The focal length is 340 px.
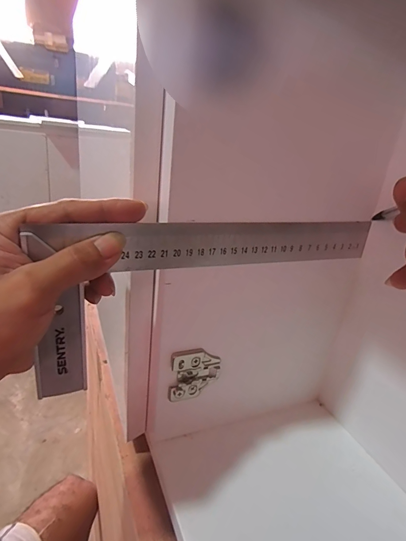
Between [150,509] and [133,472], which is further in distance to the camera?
[133,472]

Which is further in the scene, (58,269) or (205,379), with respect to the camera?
(205,379)

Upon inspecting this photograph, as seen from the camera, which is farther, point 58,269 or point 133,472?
point 133,472

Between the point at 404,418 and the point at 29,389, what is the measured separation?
4.320ft

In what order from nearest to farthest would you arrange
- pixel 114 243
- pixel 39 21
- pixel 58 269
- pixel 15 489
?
1. pixel 58 269
2. pixel 114 243
3. pixel 15 489
4. pixel 39 21

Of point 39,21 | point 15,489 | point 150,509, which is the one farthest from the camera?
point 39,21

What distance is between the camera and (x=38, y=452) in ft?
3.453

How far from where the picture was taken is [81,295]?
9.27 inches

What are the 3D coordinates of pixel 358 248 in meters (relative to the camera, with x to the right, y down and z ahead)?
(0.155, -0.022, 0.337)

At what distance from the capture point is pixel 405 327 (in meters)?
0.311

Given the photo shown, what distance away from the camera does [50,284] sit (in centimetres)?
19.6

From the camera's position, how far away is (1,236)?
0.200 metres

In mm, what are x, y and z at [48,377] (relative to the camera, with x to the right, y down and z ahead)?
(-114, 79, 250)

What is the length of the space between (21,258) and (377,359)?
325mm

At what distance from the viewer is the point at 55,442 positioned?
1.094 metres

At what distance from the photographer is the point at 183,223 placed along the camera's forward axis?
253mm

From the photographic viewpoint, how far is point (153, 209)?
264 millimetres

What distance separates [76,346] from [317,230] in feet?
0.736

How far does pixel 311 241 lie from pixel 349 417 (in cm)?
19.7

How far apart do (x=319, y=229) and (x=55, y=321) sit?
0.231 meters

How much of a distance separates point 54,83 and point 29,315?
260.9cm

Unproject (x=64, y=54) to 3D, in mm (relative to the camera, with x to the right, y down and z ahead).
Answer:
(-919, -1433, 2241)

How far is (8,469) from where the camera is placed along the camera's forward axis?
3.295ft
